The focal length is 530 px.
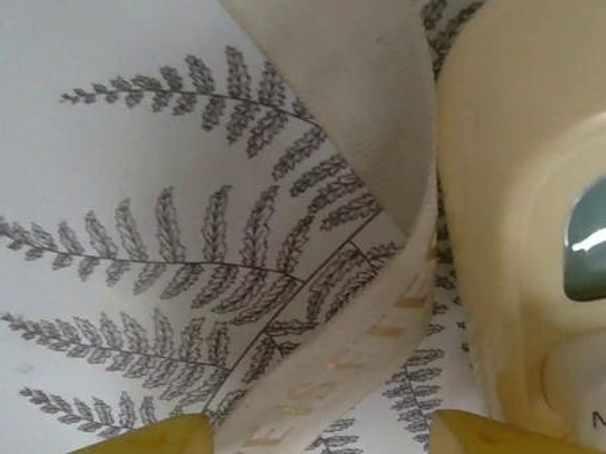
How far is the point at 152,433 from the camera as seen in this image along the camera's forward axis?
0.082m

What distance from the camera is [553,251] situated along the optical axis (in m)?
0.065

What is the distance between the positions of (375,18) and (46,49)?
5.0cm

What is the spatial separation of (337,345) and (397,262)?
1.9 centimetres

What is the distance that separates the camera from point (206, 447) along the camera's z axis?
89mm

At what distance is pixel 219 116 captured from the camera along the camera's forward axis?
8.4 centimetres

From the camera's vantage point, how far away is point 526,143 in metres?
0.061

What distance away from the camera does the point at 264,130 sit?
8.5 centimetres

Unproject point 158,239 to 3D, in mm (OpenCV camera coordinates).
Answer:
(-25, 2, 94)

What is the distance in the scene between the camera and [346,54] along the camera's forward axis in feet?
0.260

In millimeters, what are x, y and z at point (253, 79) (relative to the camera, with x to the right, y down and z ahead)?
(-8, -23, 82)

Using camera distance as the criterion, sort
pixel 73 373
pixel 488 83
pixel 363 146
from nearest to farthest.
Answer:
pixel 488 83, pixel 363 146, pixel 73 373

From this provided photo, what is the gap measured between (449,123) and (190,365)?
0.222 ft

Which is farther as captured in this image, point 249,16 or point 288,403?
point 288,403

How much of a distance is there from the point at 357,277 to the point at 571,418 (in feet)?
0.130

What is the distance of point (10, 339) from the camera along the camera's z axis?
0.104m

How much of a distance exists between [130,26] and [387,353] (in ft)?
0.226

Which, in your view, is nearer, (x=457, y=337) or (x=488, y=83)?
(x=488, y=83)

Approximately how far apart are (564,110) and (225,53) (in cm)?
4.9

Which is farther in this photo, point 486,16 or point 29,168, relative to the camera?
point 29,168

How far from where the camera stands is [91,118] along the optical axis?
0.282 feet

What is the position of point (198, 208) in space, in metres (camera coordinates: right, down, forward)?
(-0.018, -0.003, 0.091)

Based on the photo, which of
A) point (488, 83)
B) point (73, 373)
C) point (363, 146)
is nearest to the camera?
point (488, 83)
